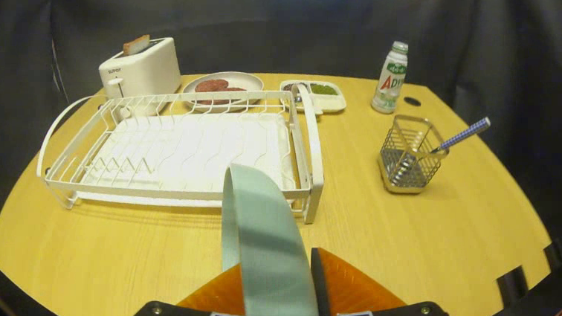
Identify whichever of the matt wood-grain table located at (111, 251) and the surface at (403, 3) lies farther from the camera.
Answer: the surface at (403, 3)
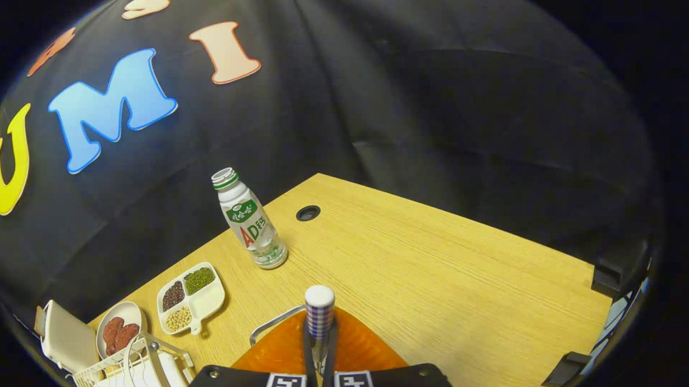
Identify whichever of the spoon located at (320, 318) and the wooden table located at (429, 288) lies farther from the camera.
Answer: the wooden table
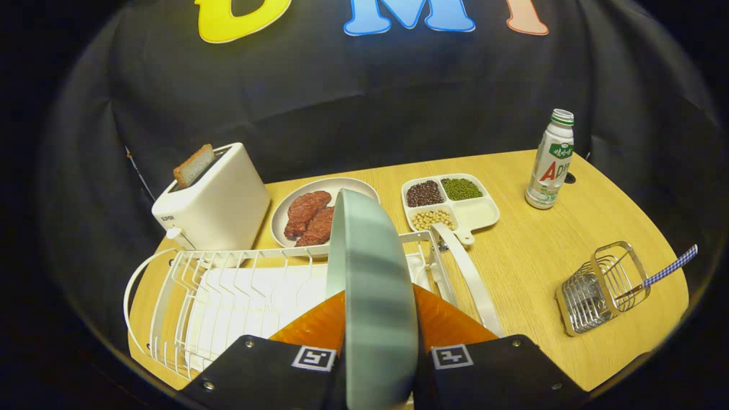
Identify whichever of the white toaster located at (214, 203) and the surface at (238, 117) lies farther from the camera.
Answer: the surface at (238, 117)
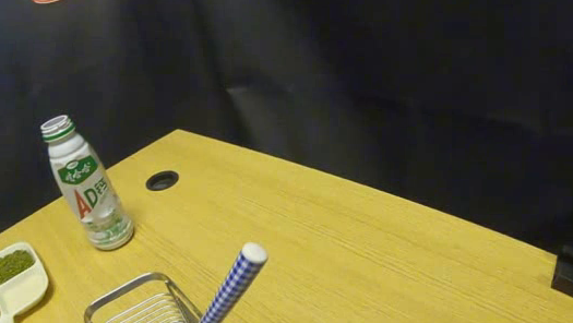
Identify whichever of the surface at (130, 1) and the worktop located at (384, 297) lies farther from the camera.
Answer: the surface at (130, 1)
